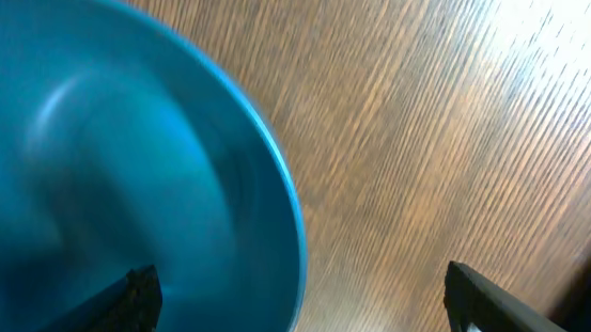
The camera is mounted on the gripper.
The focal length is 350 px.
depth to point (378, 176) - 6.5 in
depth of point (218, 263) - 7.0 in
estimated 3D distance, point (543, 320) to point (378, 176) - 4.1 in
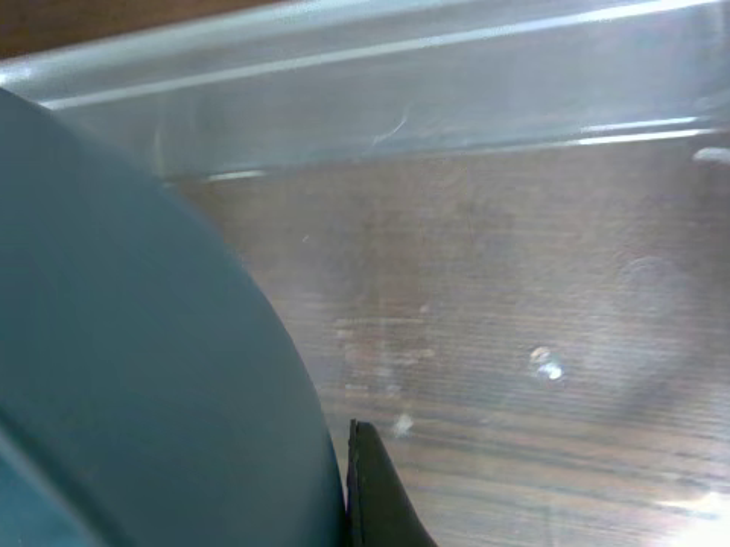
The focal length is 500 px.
depth to point (548, 149) - 7.3 in
depth of point (495, 26) - 7.3 in
estimated 3D distance, point (204, 151) to point (495, 26) - 4.9 in
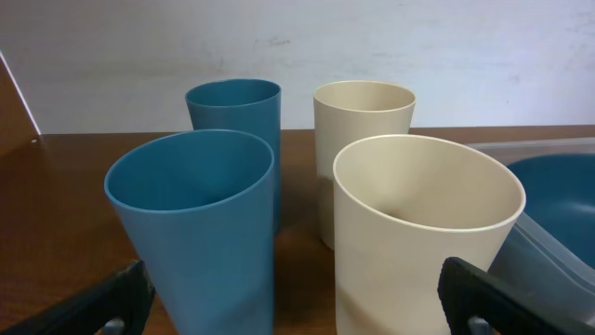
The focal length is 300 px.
depth to point (72, 135) - 24.8 in
depth of point (340, 66) - 22.2 in
estimated 3D distance, point (141, 171) to point (340, 66) - 18.3 in
